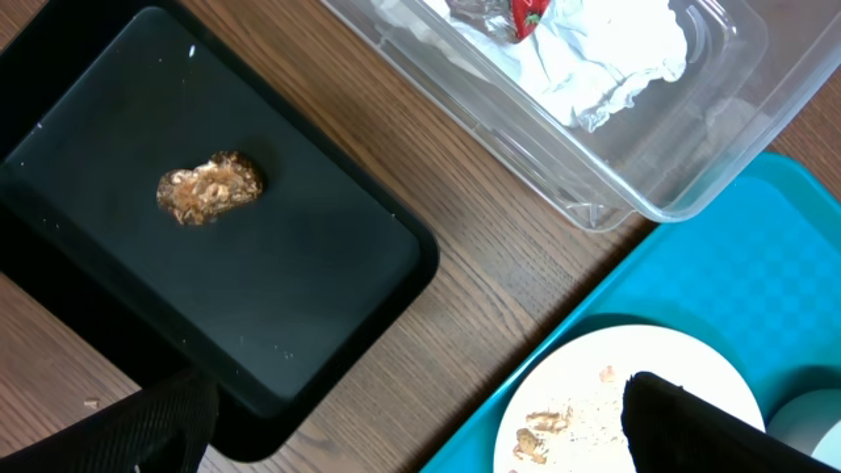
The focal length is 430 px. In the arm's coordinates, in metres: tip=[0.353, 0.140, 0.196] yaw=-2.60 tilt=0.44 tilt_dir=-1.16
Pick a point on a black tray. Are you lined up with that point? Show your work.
Black tray: pixel (258, 296)
Where the gripper would land: (402, 280)
Offset right in the image ≈ -0.101 m
Offset up in the image ≈ -0.012 m
Image right, in the arm's axes = (cos(yaw), sin(yaw)) = (cos(-2.60), sin(-2.60)) = (-0.857, -0.516)
Image up, in the arm's axes = (-sin(yaw), cos(yaw)) = (0.516, -0.857)
Move = offset right × image right + offset up × image up = -0.101 × (-0.857, -0.516) + (-0.012) × (0.516, -0.857) = (0.080, 0.062) m
Goal = tip + move = (0.353, 0.140) + (0.080, 0.062) = (0.433, 0.202) m
Distance to move = √(0.080² + 0.062²) = 0.101 m
Lined up (within 0.02 m)? 0.101 ≥ 0.02, so no
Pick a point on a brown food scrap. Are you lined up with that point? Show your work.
Brown food scrap: pixel (200, 192)
Where the gripper would land: (402, 280)
Offset right in the image ≈ -0.131 m
Offset up in the image ≈ 0.058 m
Image right, in the arm's axes = (cos(yaw), sin(yaw)) = (cos(-2.60), sin(-2.60)) = (-0.857, -0.516)
Image up, in the arm's axes = (-sin(yaw), cos(yaw)) = (0.516, -0.857)
Move = offset right × image right + offset up × image up = -0.131 × (-0.857, -0.516) + 0.058 × (0.516, -0.857) = (0.142, 0.018) m
Goal = tip + move = (0.353, 0.140) + (0.142, 0.018) = (0.495, 0.158) m
Distance to move = √(0.142² + 0.018²) = 0.143 m
Lined up (within 0.02 m)? 0.143 ≥ 0.02, so no
